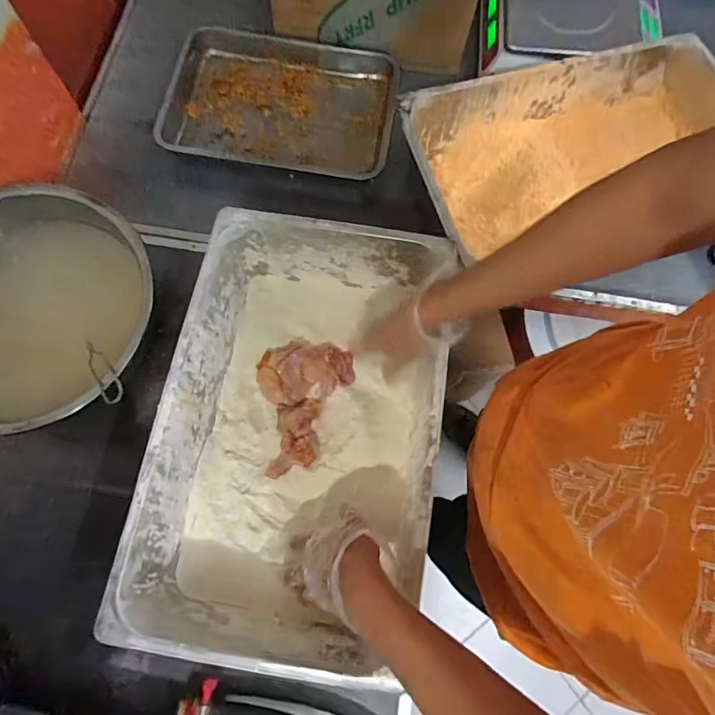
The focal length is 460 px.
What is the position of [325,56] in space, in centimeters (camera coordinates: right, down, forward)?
(-6.1, -56.9, 86.9)

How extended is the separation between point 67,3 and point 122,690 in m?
1.433

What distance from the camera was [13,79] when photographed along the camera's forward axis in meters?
0.736

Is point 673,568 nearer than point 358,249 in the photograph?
Yes

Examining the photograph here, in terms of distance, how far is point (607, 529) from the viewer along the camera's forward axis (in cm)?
30.7

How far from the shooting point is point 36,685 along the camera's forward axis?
52.8 cm

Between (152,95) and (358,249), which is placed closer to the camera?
(358,249)

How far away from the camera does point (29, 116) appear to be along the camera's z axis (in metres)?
0.774

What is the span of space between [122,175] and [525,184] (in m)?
0.714

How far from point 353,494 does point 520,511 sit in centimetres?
25.6

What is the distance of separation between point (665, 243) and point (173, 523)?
0.601 metres

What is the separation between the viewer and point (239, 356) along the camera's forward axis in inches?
27.70

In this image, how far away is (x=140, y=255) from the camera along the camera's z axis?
61.1 cm

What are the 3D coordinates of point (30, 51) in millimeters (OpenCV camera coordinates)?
(-513, -480, 720)

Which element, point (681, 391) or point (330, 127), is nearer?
point (681, 391)

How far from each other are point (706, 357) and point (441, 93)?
572 millimetres

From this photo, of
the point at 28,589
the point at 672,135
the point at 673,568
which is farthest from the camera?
the point at 672,135

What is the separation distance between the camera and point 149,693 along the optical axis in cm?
57.4

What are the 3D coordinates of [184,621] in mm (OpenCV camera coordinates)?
(-195, 297, 517)

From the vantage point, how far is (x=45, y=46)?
1123 mm

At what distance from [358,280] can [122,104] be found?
1.940 feet

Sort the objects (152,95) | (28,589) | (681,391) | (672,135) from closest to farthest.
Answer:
1. (681,391)
2. (28,589)
3. (672,135)
4. (152,95)

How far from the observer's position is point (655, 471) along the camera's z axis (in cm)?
30.3
